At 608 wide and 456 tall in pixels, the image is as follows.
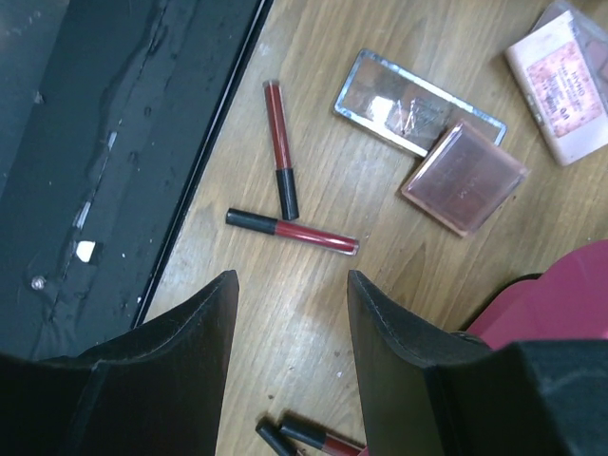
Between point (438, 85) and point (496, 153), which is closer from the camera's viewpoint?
point (496, 153)

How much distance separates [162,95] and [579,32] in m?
0.327

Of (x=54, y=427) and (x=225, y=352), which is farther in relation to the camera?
(x=225, y=352)

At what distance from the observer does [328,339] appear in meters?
0.305

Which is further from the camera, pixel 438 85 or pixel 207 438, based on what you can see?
pixel 438 85

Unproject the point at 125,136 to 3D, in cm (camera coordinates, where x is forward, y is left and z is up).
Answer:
(28.1, 13.7, 7.1)

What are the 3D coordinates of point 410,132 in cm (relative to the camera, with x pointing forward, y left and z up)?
(28.5, -8.0, 7.5)

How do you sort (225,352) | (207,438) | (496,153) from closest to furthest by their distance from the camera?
1. (207,438)
2. (225,352)
3. (496,153)

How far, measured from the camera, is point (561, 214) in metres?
0.308

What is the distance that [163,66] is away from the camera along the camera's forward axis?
0.913ft

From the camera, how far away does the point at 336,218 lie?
297mm

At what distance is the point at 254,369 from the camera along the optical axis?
0.304m

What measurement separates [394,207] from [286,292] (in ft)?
0.361

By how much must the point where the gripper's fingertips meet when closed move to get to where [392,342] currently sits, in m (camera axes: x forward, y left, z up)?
(-0.070, -0.024, -0.004)

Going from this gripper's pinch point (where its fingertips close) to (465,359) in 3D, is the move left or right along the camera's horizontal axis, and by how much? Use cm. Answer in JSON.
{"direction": "right", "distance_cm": 3.5}

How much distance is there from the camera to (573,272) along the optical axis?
16.1 cm

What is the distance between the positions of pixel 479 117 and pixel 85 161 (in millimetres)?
302

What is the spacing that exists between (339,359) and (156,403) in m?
0.255

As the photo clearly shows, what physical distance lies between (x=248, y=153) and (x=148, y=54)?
10.3 centimetres

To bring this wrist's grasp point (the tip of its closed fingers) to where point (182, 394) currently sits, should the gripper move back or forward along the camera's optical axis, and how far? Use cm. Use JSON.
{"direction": "back", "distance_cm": 6.4}

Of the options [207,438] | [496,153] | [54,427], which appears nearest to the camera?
[54,427]

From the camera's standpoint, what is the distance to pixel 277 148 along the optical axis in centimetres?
27.8

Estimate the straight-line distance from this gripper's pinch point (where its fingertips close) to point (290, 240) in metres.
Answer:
0.148

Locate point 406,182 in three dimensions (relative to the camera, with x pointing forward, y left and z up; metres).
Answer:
(0.290, -0.077, 0.037)

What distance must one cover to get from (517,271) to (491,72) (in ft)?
0.535

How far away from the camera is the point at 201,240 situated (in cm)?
29.2

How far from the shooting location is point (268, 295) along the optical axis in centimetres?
29.9
